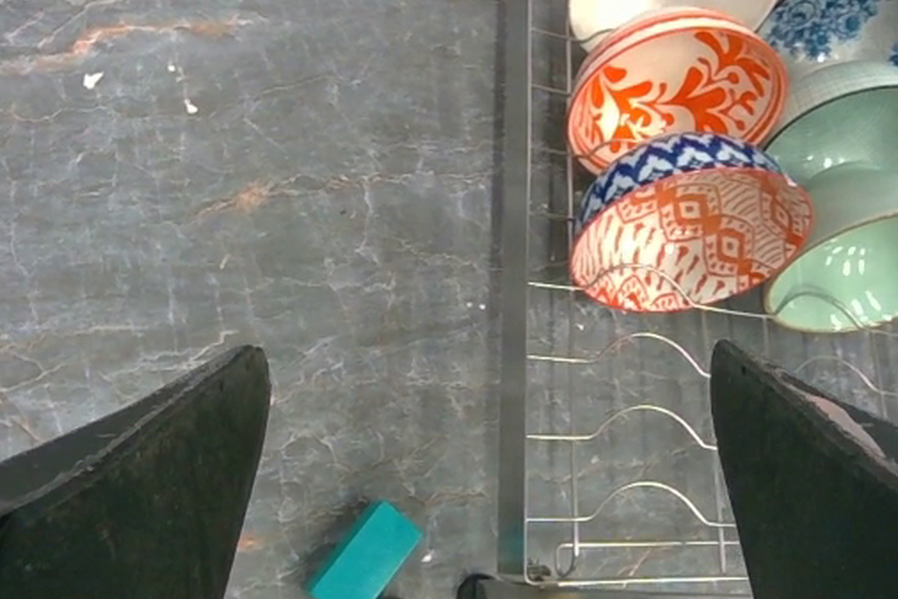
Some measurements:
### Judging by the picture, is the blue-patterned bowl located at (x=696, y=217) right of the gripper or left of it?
right

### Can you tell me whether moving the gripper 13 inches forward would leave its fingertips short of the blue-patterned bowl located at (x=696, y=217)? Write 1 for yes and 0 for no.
0

